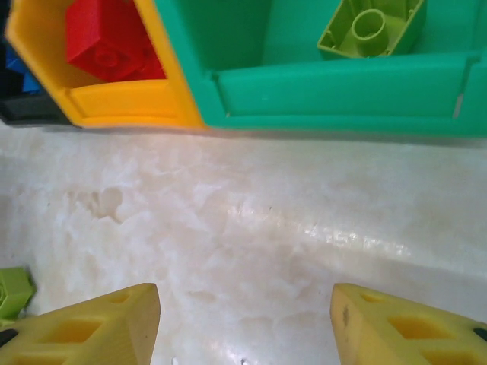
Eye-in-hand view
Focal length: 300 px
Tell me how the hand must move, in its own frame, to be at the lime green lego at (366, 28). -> 5.3 cm right, then 7.8 cm up, then 7.6 cm forward
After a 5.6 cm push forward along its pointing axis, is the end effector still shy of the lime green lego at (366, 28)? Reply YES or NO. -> YES
